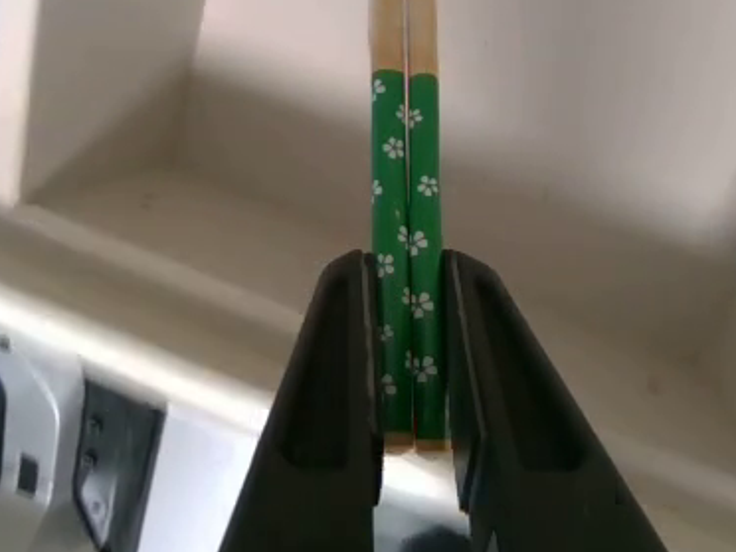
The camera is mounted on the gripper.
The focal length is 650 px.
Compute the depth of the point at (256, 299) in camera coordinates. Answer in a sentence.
I'd say 0.267 metres.
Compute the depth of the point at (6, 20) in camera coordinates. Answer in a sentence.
I'd say 0.231 metres.
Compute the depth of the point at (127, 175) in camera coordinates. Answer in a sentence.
I'd say 0.344 metres.
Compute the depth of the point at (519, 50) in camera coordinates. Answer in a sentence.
I'd say 0.325 metres.
